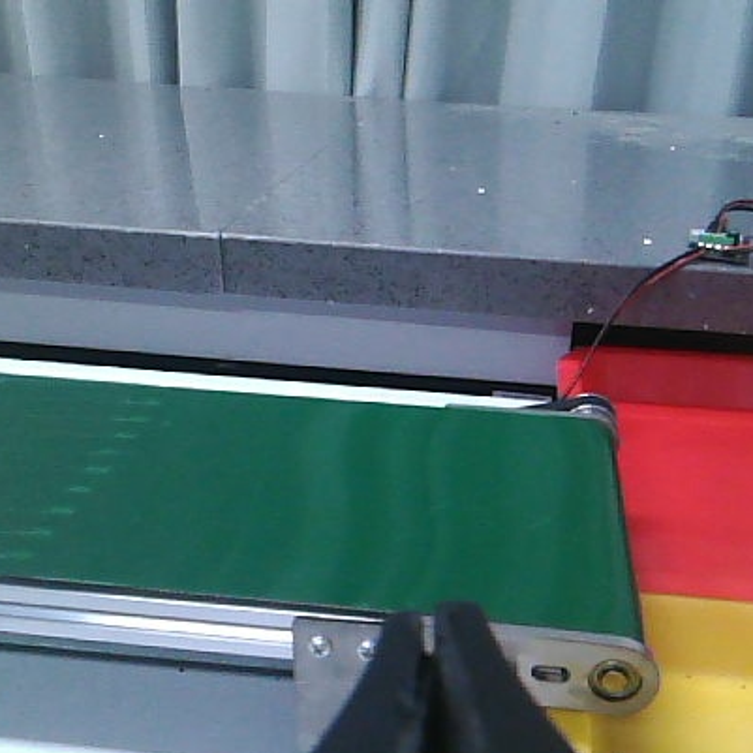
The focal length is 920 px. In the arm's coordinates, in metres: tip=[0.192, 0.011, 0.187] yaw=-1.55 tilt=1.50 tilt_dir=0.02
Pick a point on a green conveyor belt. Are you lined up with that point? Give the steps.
Green conveyor belt: pixel (357, 506)
Spot straight below the gripper: below the picture
Error right in the picture: about -0.029 m
Error up in the picture: about 0.212 m
Picture right, in the arm's axes = (cos(yaw), sin(yaw)) = (cos(-1.55), sin(-1.55)) = (0.021, -1.000)
Picture up, in the arm's axes = (-sin(yaw), cos(yaw)) = (1.000, 0.021)
Move = error right * picture right + error up * picture up = -0.029 * (0.021, -1.000) + 0.212 * (1.000, 0.021) = (0.211, 0.033) m
Target = tip + move = (0.192, 0.011) + (0.211, 0.033) = (0.403, 0.044) m
Distance to move = sqrt(0.211^2 + 0.033^2) = 0.214 m
Lined up (within 0.02 m)? 0.214 >= 0.02, so no
